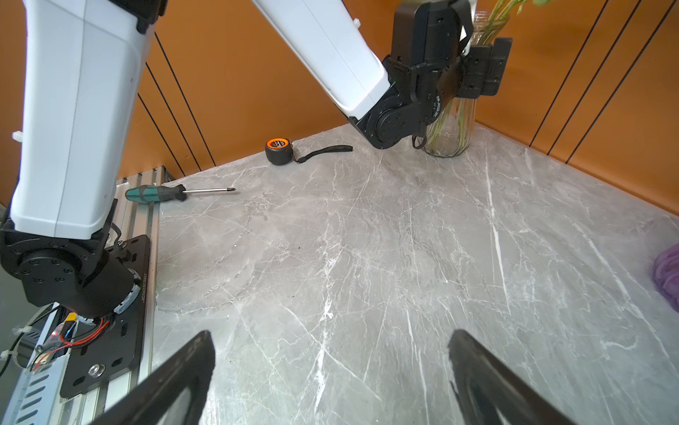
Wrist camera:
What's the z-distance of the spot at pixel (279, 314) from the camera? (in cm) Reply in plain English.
From where the picture was taken, the spot at pixel (279, 314) is about 29.1 cm away.
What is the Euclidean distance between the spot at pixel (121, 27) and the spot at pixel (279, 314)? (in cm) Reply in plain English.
In the real scene, the spot at pixel (121, 27) and the spot at pixel (279, 314) are separated by 27.9 cm, point to point.
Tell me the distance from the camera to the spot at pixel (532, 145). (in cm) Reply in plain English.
The spot at pixel (532, 145) has a depth from the camera of 52.5 cm.
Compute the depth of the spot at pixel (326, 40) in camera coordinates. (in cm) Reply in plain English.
The spot at pixel (326, 40) lies at roughly 20.6 cm from the camera.
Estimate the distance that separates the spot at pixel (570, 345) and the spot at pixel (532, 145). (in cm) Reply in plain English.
The vector from the spot at pixel (570, 345) to the spot at pixel (532, 145) has a length of 42.8 cm.
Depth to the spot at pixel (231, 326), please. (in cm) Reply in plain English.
The depth of the spot at pixel (231, 326) is 28.6 cm.
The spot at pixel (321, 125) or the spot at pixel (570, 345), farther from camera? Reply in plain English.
Between the spot at pixel (321, 125) and the spot at pixel (570, 345), the greater distance from the camera belongs to the spot at pixel (321, 125).
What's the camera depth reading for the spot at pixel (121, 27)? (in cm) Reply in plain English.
The camera depth at the spot at pixel (121, 27) is 15.2 cm.
